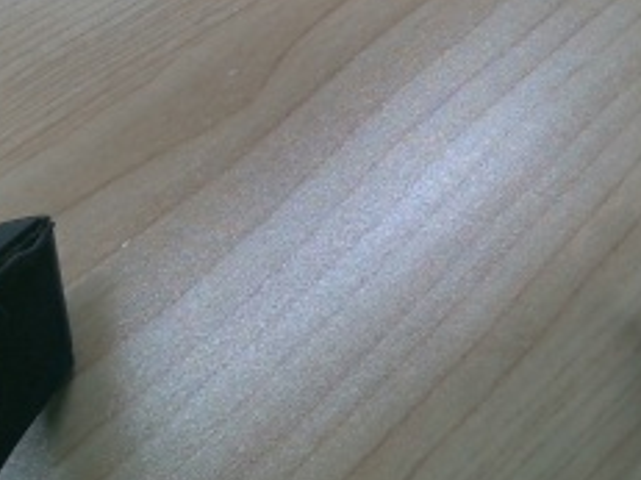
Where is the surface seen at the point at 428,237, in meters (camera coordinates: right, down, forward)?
(0.019, 0.000, 0.105)

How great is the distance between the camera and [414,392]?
0.095m

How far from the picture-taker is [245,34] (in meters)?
0.122

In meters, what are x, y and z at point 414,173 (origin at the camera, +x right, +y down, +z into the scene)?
(0.017, -0.012, 0.110)

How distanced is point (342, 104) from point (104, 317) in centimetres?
5.8

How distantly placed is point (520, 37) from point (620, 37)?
0.021 metres

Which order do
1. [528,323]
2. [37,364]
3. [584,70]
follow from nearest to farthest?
[37,364]
[528,323]
[584,70]

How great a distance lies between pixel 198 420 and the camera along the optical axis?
93 millimetres

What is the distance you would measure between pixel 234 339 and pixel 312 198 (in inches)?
1.12

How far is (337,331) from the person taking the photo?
0.099m

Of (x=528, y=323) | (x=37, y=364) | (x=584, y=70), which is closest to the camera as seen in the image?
(x=37, y=364)

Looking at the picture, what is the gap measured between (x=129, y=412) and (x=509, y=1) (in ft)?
0.356

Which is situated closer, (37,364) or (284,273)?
(37,364)

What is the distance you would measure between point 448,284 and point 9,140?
84mm

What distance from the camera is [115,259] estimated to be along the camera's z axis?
0.339ft

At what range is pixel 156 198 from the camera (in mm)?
108

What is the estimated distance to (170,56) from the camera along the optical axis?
0.120 m

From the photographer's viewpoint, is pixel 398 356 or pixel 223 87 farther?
pixel 223 87

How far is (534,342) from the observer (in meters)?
0.098

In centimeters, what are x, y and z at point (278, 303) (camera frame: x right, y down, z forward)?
(-0.7, 1.1, 10.0)

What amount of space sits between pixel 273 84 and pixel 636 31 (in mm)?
75

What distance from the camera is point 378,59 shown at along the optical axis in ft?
0.394

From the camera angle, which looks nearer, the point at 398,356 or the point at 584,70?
the point at 398,356
